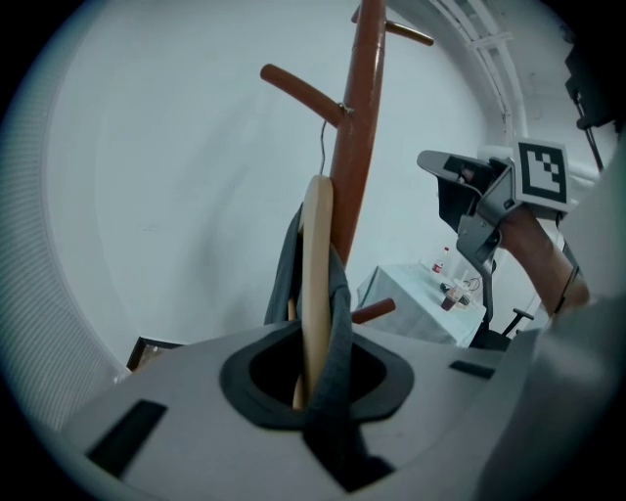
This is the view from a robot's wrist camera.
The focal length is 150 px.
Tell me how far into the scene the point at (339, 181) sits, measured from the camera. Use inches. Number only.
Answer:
4.1
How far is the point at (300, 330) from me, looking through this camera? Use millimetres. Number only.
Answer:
87
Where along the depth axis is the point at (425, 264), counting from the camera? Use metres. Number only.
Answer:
1.081
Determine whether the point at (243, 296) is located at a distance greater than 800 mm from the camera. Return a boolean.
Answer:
False
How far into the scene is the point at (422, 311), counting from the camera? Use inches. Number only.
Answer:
24.0
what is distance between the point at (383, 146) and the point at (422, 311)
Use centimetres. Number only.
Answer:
82.0
